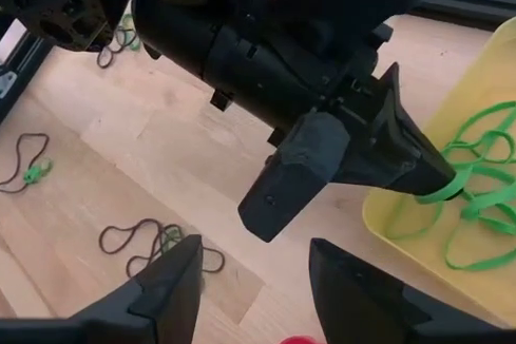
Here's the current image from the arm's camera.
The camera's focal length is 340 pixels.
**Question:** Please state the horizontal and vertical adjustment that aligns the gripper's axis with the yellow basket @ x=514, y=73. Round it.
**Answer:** 22 cm to the right, then 5 cm up

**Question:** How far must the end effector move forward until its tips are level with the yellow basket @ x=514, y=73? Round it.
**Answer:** 19 cm

